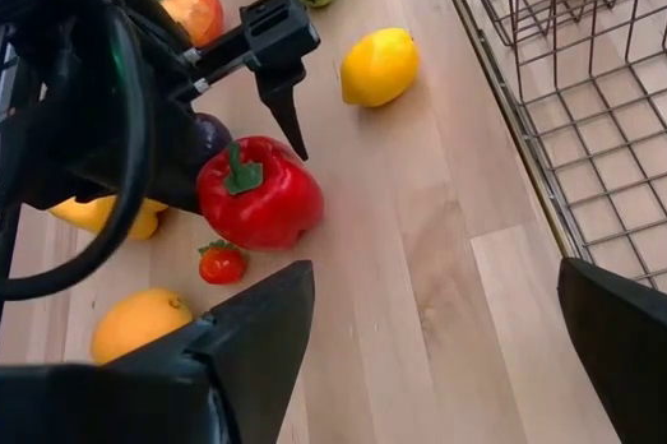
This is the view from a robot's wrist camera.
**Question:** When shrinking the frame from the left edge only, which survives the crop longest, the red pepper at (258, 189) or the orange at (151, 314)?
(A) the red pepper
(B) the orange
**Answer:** A

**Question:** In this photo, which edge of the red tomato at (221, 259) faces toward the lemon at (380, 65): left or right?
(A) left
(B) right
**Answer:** B

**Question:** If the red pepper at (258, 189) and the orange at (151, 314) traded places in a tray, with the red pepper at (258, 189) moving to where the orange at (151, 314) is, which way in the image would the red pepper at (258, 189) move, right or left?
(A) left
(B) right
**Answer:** A

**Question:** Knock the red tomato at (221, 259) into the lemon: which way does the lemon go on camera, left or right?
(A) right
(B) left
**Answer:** A

